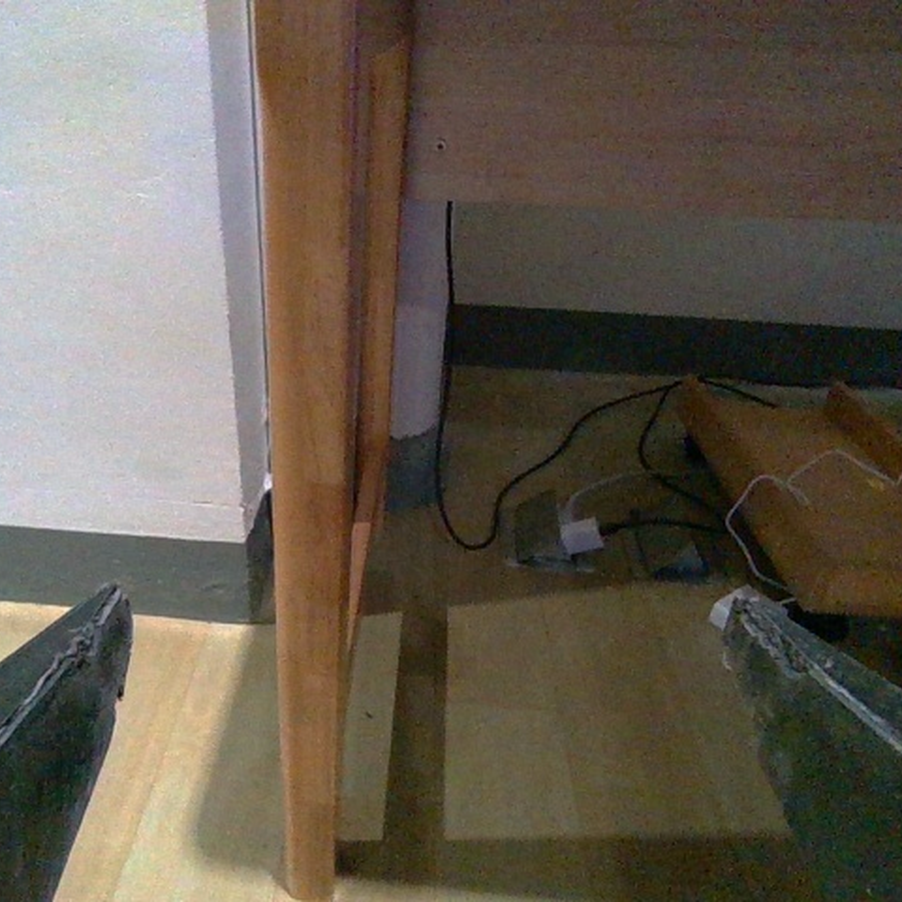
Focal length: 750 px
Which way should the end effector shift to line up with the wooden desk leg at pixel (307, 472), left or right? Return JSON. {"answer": "left"}
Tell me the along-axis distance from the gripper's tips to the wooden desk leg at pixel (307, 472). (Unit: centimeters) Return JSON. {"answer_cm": 22.8}
